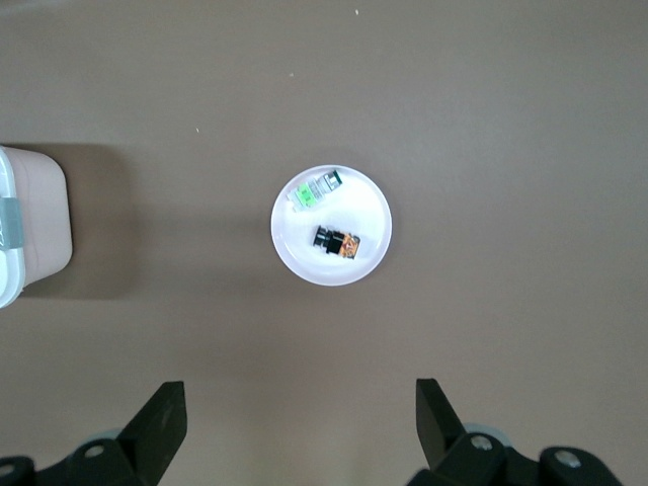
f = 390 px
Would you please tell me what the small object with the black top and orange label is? It appears to be a small bottle with a black cap.
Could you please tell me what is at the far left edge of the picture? A white plastic container
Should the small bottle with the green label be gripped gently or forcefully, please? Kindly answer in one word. Gently
Say the depth of the point at (x=336, y=243). 59.3cm
